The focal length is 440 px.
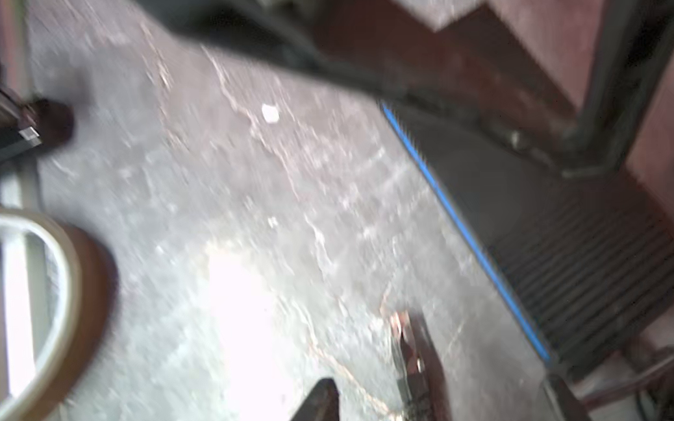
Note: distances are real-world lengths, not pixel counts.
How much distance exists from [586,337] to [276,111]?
0.546 ft

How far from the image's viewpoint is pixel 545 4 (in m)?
0.205

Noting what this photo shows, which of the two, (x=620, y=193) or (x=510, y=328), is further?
(x=510, y=328)

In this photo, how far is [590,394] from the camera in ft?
0.517

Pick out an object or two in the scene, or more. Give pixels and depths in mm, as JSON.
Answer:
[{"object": "plug", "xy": [413, 384], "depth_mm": 163}]

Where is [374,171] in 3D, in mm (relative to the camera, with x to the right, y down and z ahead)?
(18, -17, 204)

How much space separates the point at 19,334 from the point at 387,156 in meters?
0.169

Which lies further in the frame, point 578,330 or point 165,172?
point 165,172

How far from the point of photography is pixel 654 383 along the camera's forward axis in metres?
0.151

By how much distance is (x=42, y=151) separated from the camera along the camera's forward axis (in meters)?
0.247

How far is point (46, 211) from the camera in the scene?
0.239 metres

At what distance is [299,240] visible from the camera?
204mm

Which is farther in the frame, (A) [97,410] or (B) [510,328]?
(A) [97,410]

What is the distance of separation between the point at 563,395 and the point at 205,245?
0.166 meters

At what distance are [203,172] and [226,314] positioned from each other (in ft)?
0.209

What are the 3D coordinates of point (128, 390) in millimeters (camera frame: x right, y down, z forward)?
(-78, 65, 204)

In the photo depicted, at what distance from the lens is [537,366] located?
165mm

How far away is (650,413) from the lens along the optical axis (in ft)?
0.493
